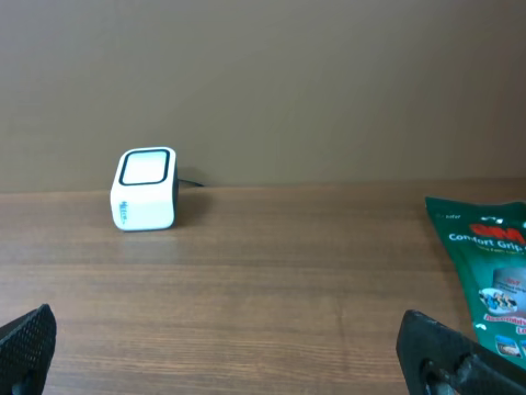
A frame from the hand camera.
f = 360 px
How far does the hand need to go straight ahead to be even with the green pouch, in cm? around 25.4 cm
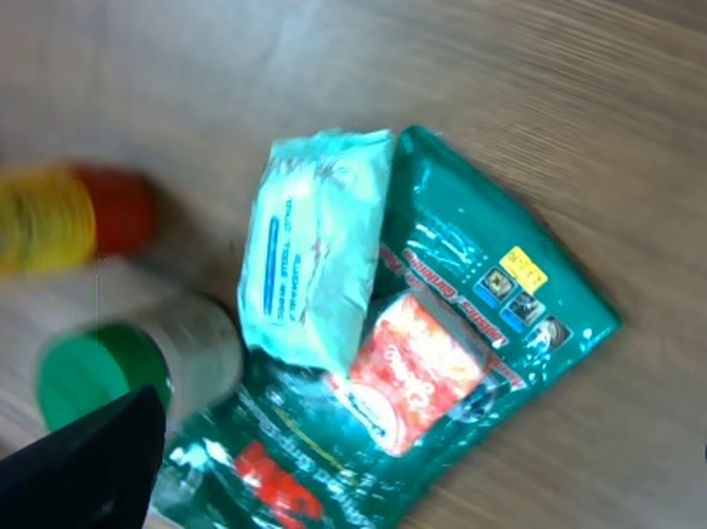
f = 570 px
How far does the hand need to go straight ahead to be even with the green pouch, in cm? around 16.4 cm
